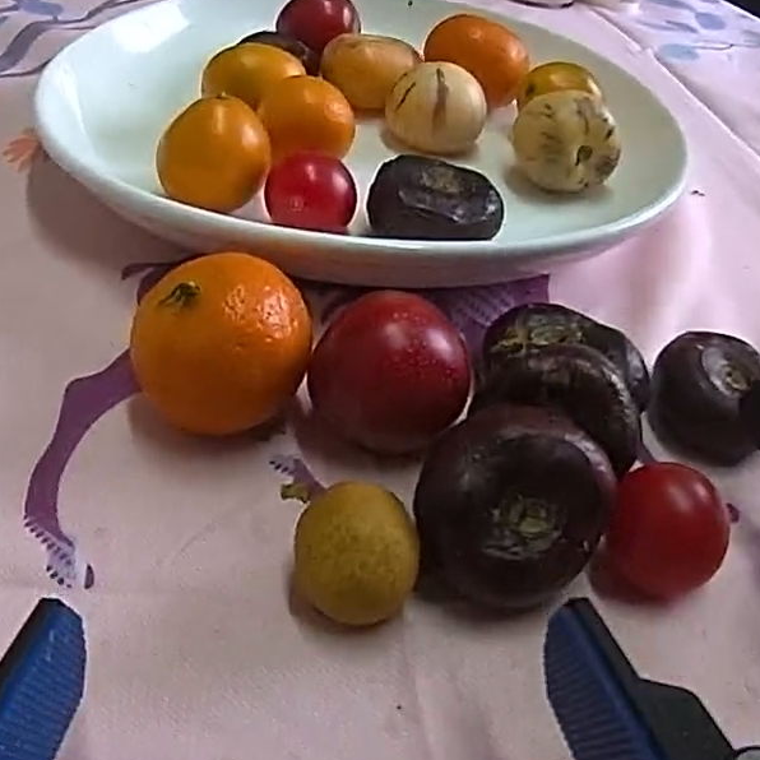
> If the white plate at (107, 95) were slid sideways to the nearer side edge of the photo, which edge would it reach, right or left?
left
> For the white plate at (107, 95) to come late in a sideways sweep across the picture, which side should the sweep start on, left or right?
right
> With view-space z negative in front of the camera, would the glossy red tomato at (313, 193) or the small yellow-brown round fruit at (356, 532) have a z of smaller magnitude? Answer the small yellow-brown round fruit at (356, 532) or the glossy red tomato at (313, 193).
the small yellow-brown round fruit
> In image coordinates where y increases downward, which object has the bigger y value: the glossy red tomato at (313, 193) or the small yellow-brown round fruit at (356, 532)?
the small yellow-brown round fruit
